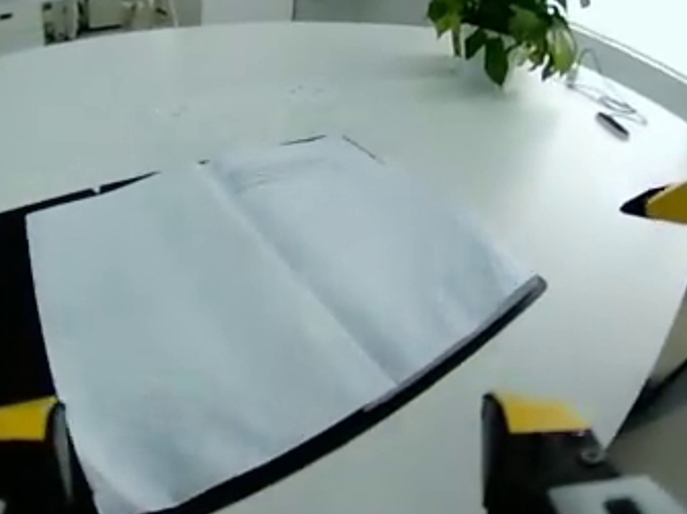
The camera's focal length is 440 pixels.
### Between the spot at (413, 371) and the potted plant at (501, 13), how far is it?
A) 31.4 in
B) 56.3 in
A

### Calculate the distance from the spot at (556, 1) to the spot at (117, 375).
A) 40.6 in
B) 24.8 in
A

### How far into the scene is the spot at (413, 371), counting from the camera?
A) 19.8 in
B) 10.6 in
B

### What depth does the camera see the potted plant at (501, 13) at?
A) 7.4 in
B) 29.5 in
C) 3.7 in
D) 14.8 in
B

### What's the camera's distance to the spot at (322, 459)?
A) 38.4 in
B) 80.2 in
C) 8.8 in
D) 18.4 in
C

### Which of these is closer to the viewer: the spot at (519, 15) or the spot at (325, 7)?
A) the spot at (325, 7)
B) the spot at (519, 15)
B

